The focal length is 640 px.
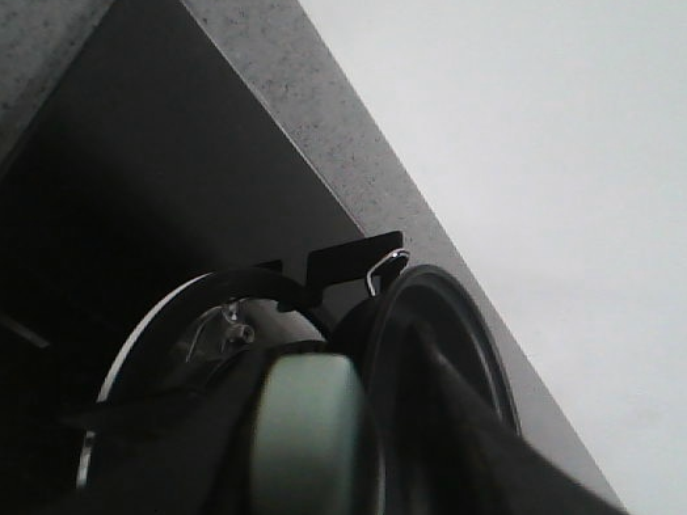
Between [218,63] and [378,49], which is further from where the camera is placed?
[378,49]

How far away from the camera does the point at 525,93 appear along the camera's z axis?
40.9 centimetres

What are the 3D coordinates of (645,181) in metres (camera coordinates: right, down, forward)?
(0.211, -0.053, 0.448)

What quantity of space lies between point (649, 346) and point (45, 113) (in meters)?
0.57

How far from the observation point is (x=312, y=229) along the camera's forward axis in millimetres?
348

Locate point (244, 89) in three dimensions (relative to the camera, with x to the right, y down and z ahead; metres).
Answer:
(-0.049, -0.083, 0.318)

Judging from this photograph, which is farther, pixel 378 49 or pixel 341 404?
pixel 378 49

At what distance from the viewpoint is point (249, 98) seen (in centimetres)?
32.1

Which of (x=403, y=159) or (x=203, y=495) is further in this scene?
(x=403, y=159)

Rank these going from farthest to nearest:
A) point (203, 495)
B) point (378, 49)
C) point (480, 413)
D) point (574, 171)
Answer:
point (574, 171) → point (378, 49) → point (480, 413) → point (203, 495)

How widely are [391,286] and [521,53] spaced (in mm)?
226

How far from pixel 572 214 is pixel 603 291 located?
0.11 meters

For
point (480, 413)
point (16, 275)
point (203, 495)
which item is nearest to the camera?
point (203, 495)

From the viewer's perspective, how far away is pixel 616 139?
0.42 meters

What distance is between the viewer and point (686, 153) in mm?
422

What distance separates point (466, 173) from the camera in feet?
1.56

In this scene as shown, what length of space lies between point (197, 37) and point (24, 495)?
202 mm

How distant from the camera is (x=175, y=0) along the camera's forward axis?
28.7 centimetres

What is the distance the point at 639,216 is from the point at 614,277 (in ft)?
0.26

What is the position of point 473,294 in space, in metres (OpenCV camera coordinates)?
(0.115, 0.032, 0.565)

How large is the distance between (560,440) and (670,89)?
1.507 ft

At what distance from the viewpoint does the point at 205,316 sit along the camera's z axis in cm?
23.9

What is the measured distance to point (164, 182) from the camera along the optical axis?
258 mm
